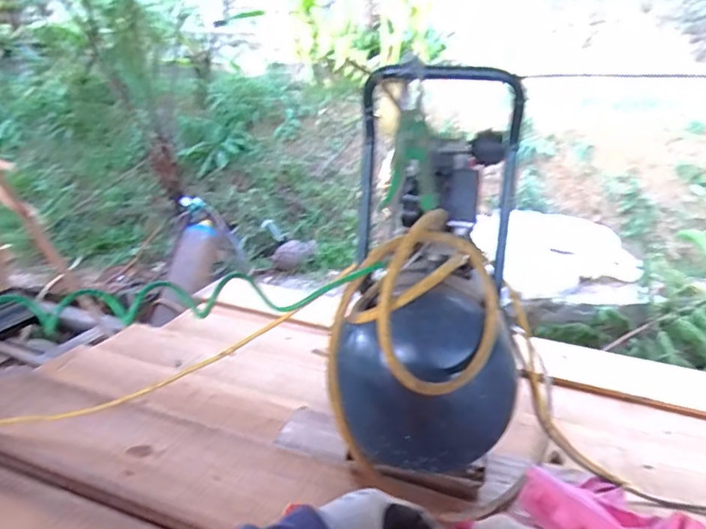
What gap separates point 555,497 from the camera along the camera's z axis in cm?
66.9

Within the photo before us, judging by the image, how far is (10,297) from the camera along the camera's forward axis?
2466mm

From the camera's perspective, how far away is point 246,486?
865 millimetres

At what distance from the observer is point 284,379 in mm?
1258

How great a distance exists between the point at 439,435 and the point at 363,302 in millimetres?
223

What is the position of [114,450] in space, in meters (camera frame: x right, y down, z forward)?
(-0.441, 0.345, 0.929)

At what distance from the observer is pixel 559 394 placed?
1.20m

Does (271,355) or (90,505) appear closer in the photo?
(90,505)

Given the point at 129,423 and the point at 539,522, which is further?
the point at 129,423

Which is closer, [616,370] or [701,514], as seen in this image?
[701,514]

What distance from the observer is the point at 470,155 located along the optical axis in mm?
877

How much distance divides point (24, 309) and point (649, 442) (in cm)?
257.6

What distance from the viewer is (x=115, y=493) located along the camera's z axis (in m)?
0.85

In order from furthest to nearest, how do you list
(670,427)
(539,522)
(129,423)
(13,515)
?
(670,427) → (129,423) → (13,515) → (539,522)

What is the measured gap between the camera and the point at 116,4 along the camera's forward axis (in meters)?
2.42

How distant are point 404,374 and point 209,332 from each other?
1006 millimetres

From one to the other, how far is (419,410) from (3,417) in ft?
3.03

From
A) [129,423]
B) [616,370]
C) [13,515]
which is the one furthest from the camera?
[616,370]

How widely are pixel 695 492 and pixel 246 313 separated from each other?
3.803 feet

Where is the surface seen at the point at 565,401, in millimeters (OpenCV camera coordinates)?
(508, 328, 1174)

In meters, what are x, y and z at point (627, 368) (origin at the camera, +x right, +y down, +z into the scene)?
(0.793, 0.301, 1.414)

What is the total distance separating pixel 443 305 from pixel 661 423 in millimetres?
780

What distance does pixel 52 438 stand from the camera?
98.7cm
